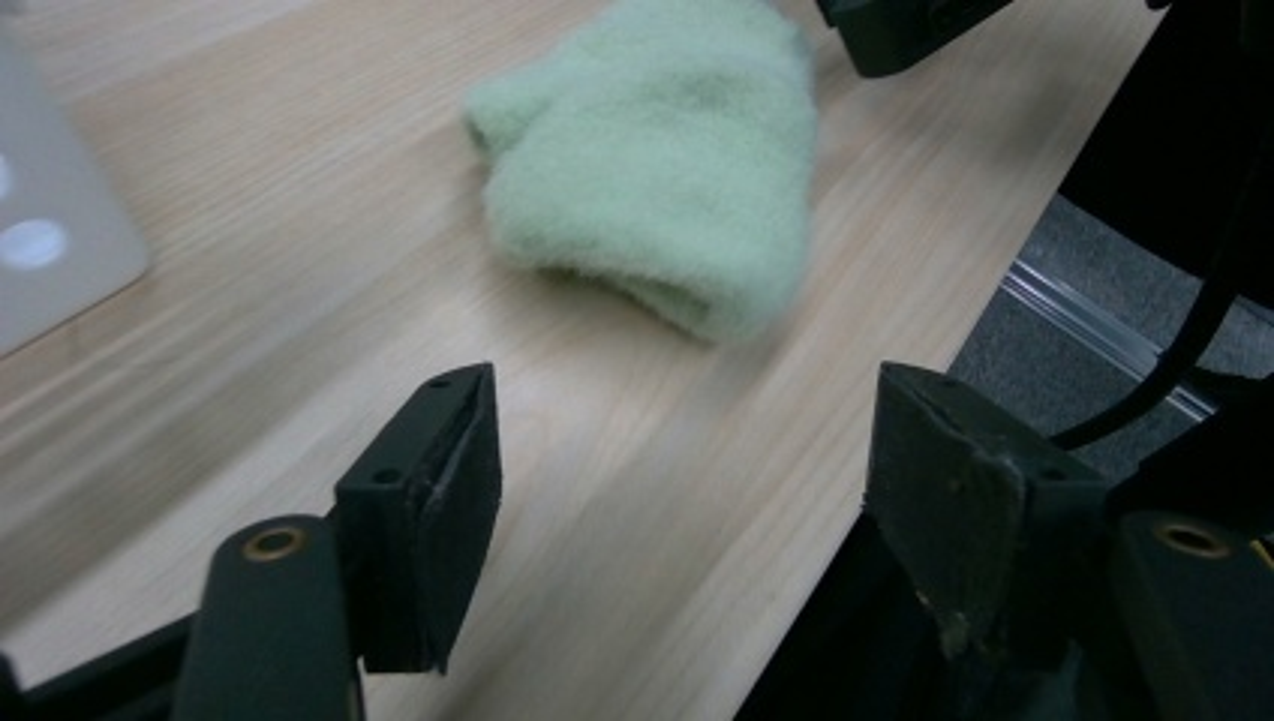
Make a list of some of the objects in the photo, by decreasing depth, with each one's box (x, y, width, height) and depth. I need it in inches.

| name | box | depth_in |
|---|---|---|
| light green fuzzy cloth | [466, 0, 351, 339] | 5.8 |
| silver laptop | [0, 18, 147, 336] | 4.3 |

